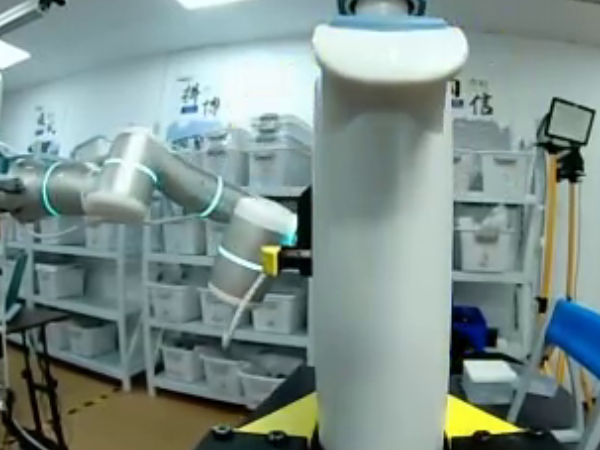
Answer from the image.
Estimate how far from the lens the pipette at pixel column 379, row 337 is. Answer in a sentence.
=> In camera coordinates, the pipette at pixel column 379, row 337 has a depth of 0.07 meters.
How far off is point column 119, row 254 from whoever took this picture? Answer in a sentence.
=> The z-distance from the camera to point column 119, row 254 is 2.64 meters.
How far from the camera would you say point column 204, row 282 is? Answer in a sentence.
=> The distance between the camera and point column 204, row 282 comes out to 2.97 meters.
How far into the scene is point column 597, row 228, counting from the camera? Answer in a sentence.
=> The camera sees point column 597, row 228 at a depth of 2.27 meters.
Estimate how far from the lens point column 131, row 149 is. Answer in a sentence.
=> Looking through the camera, point column 131, row 149 is about 0.78 meters away.
